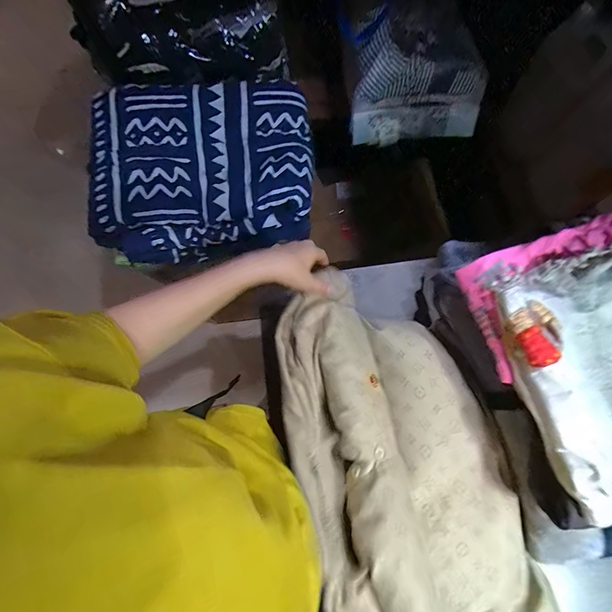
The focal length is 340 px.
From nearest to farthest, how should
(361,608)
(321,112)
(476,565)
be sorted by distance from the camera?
(361,608), (476,565), (321,112)

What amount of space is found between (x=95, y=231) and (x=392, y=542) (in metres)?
0.794

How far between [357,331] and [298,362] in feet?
0.339

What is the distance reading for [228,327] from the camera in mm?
1382

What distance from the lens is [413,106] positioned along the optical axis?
36.25 inches

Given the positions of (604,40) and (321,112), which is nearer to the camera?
(604,40)

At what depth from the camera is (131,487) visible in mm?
196

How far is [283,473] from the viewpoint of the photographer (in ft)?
1.359

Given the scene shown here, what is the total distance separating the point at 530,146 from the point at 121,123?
3.369 feet

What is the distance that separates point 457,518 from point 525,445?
0.451 feet

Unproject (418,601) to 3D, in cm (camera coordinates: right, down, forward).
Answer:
(12.7, 33.5, 38.0)

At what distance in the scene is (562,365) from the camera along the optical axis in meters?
0.408

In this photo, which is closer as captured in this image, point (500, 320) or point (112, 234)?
point (500, 320)

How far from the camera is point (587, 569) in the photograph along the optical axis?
1.616ft

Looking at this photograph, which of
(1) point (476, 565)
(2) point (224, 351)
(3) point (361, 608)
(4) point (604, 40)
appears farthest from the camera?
(2) point (224, 351)

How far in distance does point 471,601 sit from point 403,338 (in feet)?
1.201

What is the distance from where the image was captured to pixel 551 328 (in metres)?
0.399

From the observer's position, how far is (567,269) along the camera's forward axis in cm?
44.7

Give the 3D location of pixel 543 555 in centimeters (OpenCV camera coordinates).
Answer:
(31.7, 33.3, 44.8)

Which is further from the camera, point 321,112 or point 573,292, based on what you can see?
point 321,112

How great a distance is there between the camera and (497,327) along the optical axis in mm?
442

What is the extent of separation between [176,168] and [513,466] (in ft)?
2.694

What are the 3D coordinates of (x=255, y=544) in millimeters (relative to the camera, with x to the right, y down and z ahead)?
(-41, 192, 270)
